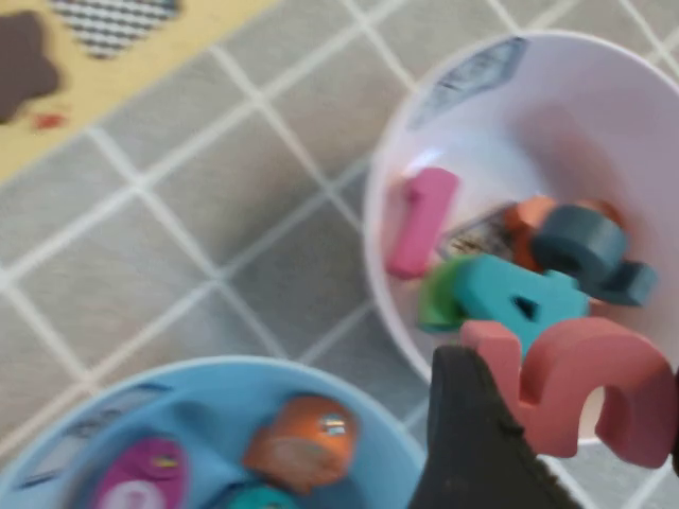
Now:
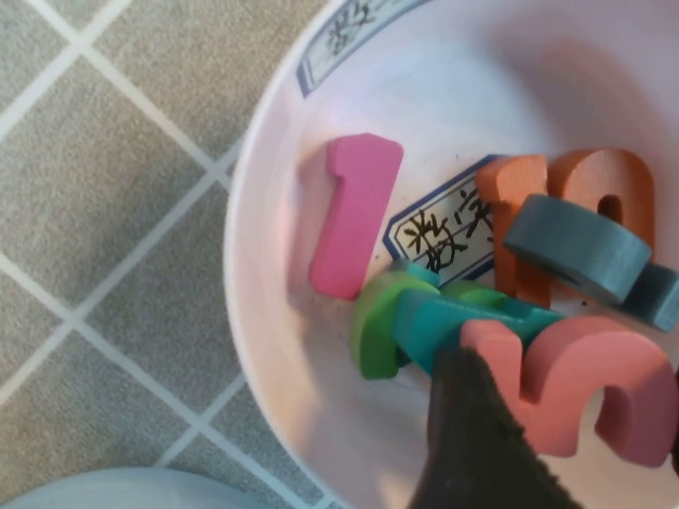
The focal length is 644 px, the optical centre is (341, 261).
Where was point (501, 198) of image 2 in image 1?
[522, 221]
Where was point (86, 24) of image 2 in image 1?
[264, 89]
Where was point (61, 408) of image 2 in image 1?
[196, 343]
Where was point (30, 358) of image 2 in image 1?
[182, 301]
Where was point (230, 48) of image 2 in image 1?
[349, 116]
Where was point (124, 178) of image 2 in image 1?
[269, 186]
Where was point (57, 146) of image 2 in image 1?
[230, 160]
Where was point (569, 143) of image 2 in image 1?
[567, 205]
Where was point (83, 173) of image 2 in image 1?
[243, 179]
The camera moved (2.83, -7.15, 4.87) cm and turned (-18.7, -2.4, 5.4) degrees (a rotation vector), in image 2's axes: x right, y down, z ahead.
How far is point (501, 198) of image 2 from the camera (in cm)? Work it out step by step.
Match in image 1: (522, 221)
Lens distortion: small
Without the rotation = (522, 221) rotated by (18.7, 2.4, -5.4) degrees = (553, -25)
Parallax in y = -25 - 198 = -223 px
Pixels from centre = -25 - 261 = -286 px
Depth = (focal length * move down - pixels from centre * move ahead) / parallax = (644 * (-7.15) - (-286) * 4.87) / (-223) = (-4604.6 - (-1392.82)) / (-223) = -3211.78 / (-223) = 14.4 cm
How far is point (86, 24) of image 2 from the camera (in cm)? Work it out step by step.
Match in image 1: (264, 89)
Lens distortion: small
Without the rotation = (264, 89) rotated by (18.7, 2.4, -5.4) degrees = (252, -157)
Parallax in y = -157 - 24 = -181 px
Pixels from centre = -157 - 261 = -418 px
Depth = (focal length * move down - pixels from centre * move ahead) / parallax = (644 * (-7.15) - (-418) * 4.87) / (-181) = (-4604.6 - (-2035.66)) / (-181) = -2568.94 / (-181) = 14.2 cm
